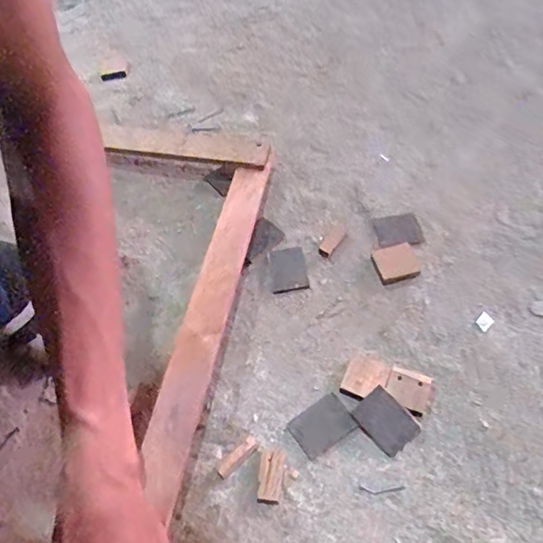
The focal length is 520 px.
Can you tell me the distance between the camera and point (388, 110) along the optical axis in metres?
0.618

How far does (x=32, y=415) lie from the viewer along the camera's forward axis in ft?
1.460

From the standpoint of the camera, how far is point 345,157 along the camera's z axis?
23.34 inches

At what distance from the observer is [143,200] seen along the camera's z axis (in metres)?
0.572

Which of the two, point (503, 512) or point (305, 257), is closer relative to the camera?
point (503, 512)

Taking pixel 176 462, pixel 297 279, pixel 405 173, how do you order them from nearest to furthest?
pixel 176 462 < pixel 297 279 < pixel 405 173

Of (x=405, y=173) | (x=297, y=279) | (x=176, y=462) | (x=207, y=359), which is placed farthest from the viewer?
(x=405, y=173)

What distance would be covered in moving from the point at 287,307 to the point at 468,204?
22.5cm

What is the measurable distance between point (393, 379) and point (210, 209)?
263mm

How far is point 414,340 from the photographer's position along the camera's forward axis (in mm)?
468

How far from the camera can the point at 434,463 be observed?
0.412m

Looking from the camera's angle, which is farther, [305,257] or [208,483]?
[305,257]

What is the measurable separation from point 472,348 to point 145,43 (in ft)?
1.975

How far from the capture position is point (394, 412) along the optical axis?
1.399ft

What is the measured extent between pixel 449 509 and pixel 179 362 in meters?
0.238

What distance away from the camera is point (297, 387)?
45.2cm

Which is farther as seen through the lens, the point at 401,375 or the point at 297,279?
the point at 297,279

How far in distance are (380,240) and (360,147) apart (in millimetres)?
133

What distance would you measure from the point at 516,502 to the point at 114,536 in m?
0.289

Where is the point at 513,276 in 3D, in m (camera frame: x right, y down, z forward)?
(0.233, 0.005, 0.502)

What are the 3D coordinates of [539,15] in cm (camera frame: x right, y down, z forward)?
(29.2, -27.9, 56.6)

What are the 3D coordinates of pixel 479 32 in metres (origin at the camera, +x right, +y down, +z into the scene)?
(0.292, -0.336, 0.731)

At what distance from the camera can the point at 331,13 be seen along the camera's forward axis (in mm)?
735
